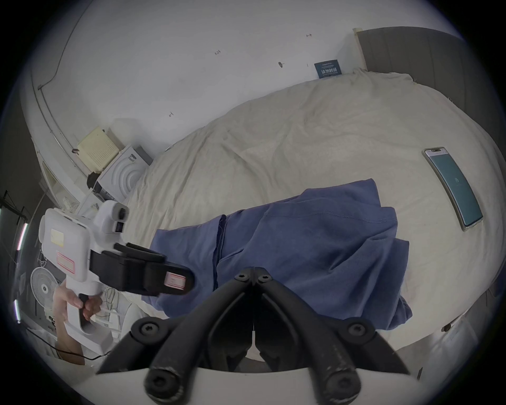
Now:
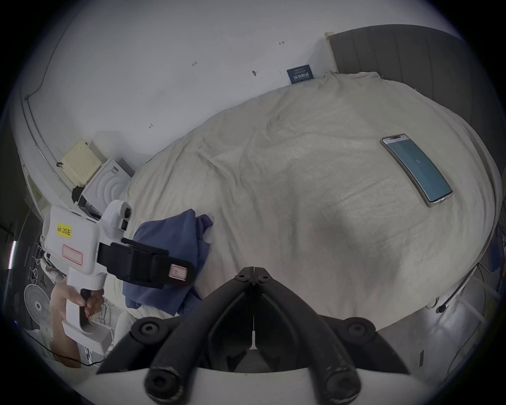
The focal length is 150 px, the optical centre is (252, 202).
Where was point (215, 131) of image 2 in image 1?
[241, 122]
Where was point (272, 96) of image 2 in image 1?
[301, 90]
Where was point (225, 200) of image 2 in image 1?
[258, 201]
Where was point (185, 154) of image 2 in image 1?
[208, 145]
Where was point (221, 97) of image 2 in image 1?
[245, 87]
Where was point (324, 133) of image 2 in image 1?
[366, 135]
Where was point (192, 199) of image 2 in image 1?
[218, 196]
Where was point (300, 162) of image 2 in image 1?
[344, 166]
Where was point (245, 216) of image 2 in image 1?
hidden
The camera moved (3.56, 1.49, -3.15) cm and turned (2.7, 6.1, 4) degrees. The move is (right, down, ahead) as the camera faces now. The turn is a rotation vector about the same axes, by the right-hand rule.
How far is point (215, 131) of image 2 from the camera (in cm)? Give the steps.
Match in image 1: (241, 122)
Lens distortion: too large to triangulate
Estimated depth ≈ 62.3 cm
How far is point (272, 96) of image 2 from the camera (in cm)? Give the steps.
Match in image 1: (301, 90)
Lens distortion: too large to triangulate
Estimated depth ≈ 68.5 cm
